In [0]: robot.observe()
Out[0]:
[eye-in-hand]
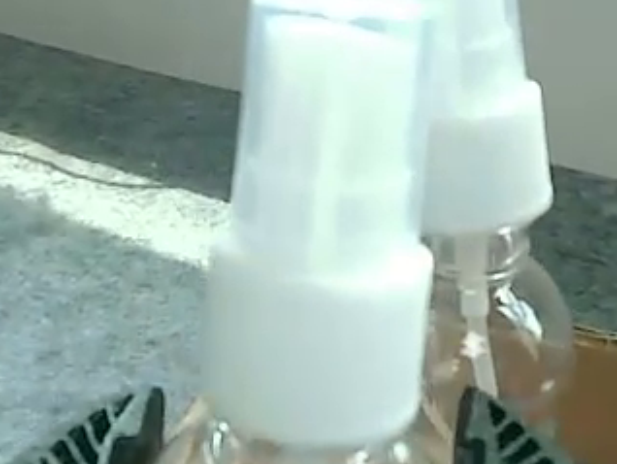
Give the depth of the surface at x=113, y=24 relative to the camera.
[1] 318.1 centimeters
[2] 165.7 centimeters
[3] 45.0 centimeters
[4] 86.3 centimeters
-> 3
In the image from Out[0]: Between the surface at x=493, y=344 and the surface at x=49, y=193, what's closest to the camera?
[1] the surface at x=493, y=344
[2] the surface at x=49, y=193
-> 1
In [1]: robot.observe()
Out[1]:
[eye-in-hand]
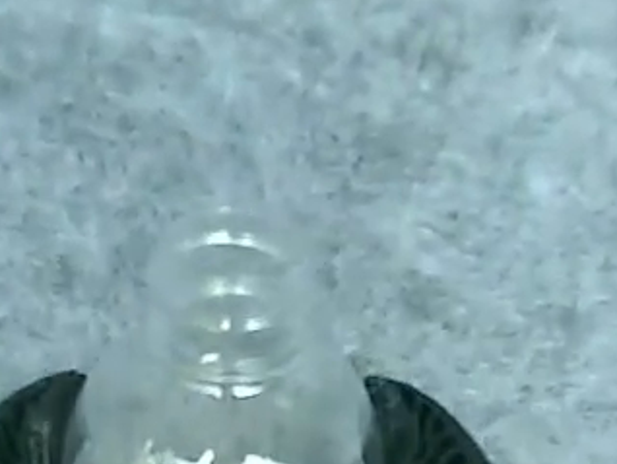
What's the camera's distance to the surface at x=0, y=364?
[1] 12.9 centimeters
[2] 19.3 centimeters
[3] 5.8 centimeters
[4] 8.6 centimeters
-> 1
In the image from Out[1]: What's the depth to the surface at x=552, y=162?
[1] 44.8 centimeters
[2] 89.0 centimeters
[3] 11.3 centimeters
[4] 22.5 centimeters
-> 3
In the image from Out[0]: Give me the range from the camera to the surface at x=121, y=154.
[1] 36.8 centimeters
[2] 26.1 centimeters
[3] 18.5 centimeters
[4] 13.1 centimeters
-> 1
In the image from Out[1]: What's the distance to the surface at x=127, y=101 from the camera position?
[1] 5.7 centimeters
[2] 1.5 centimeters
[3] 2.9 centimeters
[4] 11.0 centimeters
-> 4
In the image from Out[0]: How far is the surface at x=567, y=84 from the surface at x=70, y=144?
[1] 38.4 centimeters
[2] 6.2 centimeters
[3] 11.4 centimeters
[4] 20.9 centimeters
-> 4
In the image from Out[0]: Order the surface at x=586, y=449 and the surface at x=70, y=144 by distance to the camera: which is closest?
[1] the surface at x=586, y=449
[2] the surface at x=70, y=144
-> 1
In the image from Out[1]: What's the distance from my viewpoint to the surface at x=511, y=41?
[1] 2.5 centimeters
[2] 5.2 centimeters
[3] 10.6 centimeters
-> 3
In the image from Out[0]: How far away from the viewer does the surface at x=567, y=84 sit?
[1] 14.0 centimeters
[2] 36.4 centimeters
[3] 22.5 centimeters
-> 2
